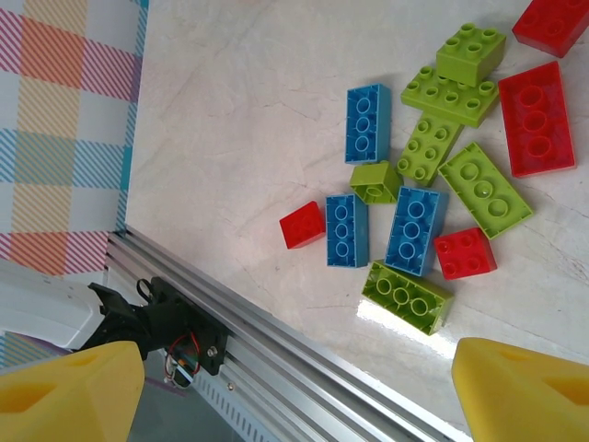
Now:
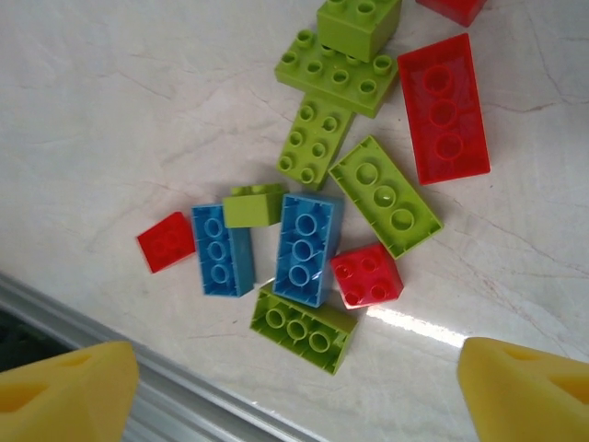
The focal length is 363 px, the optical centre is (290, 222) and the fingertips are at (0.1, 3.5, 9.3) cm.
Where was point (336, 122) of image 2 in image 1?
[446, 132]
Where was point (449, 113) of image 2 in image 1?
[540, 121]
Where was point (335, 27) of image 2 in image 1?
[450, 62]
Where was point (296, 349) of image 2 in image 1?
[399, 313]
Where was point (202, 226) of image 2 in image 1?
[332, 212]
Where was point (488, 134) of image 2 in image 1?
[576, 139]
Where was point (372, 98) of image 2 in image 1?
[476, 113]
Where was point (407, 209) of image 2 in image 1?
[502, 199]
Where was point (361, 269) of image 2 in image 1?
[459, 244]
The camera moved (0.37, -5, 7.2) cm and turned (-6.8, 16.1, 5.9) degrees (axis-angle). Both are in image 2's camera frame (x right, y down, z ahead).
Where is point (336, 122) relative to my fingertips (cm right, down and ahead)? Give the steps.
In image 1: (446, 132)
Lens distortion: small
Without the rotation = (446, 132) rotated by (6.8, -16.1, -5.9) degrees = (328, 83)
Shift in y = 83 − 122 = -39 px
Pixels from centre = 83 − 222 = -139 px
Depth = (focal length × move down − pixels from centre × move ahead) ÷ shift = (363 × (-5) − (-139) × 7.2) ÷ (-39) = (-1815 − (-1000.8)) ÷ (-39) = -814.2 ÷ (-39) = 20.9 cm
Right of the camera = (x − centre x) × depth ÷ focal length = (336 − 290) × 20.9 ÷ 363 = 2.6 cm
Down from the camera = (y − centre y) × depth ÷ focal length = (122 − 222) × 20.9 ÷ 363 = -5.8 cm
From the fingertips = (right, down, depth) − fingertips = (2.6, -5.8, 20.9) − (0.1, 3.5, 9.3) = (2.5, -9.3, 11.6) cm
Would closing now pinch that exact spot? no
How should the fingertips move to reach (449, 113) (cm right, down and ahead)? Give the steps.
In image 1: (540, 121)
Lens distortion: small
Without the rotation = (540, 121) rotated by (6.8, -16.1, -5.9) degrees = (406, 71)
Shift in x = 406 − 449 = -43 px
Pixels from centre = 406 − 290 = 116 px
Depth = (focal length × move right − pixels from centre × move ahead) ÷ shift = (363 × 0.37 − 116 × 7.2) ÷ (-43) = (134.31 − 835.2) ÷ (-43) = -700.89 ÷ (-43) = 16.3 cm
Right of the camera = (x − centre x) × depth ÷ focal length = (449 − 290) × 16.3 ÷ 363 = 7.1 cm
Down from the camera = (y − centre y) × depth ÷ focal length = (113 − 222) × 16.3 ÷ 363 = -4.9 cm
From the fingertips = (right, down, depth) − fingertips = (7.1, -4.9, 16.3) − (0.1, 3.5, 9.3) = (7.0, -8.4, 7.0) cm
Would closing now pinch that exact spot? no
